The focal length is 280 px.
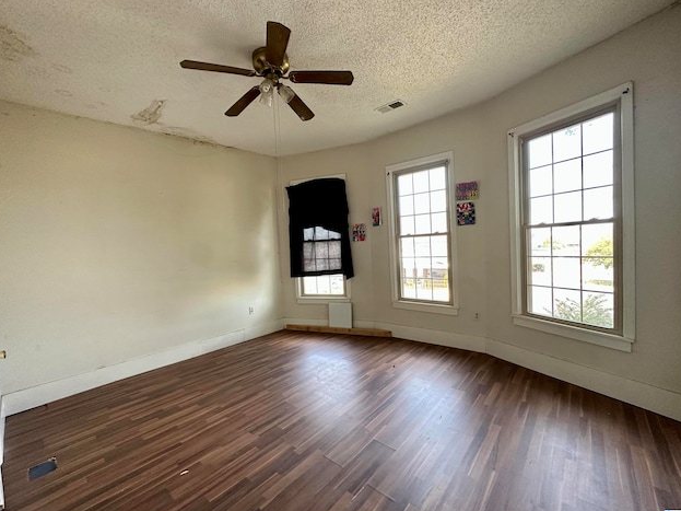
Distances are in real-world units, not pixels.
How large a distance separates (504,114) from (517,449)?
3.07 meters

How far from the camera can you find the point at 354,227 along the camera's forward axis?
437 cm

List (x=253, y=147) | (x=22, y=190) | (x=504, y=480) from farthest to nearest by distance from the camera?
(x=253, y=147)
(x=22, y=190)
(x=504, y=480)

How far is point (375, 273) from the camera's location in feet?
14.0

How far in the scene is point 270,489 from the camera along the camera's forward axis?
1.57 m

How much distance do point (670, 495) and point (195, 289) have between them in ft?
14.6

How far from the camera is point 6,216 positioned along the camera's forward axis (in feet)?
8.49

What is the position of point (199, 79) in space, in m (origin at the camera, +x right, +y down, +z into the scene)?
(-1.23, -1.54, 2.47)

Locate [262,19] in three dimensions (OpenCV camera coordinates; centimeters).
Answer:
(-51, -156, 187)

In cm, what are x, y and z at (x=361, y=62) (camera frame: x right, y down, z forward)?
(18, -161, 236)

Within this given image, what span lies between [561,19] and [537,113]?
84cm

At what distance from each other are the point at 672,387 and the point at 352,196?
3734mm

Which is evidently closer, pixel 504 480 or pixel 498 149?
pixel 504 480

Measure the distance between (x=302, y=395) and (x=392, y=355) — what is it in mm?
1328

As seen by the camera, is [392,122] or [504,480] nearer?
[504,480]

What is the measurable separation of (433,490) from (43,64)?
401 centimetres

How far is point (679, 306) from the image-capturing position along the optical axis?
6.45 ft

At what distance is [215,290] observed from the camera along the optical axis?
402cm

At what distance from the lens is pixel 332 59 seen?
7.53 ft

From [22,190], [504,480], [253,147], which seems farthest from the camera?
[253,147]

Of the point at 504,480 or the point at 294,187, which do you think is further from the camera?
the point at 294,187

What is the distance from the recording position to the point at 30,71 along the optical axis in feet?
7.45

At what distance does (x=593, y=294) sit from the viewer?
244 centimetres
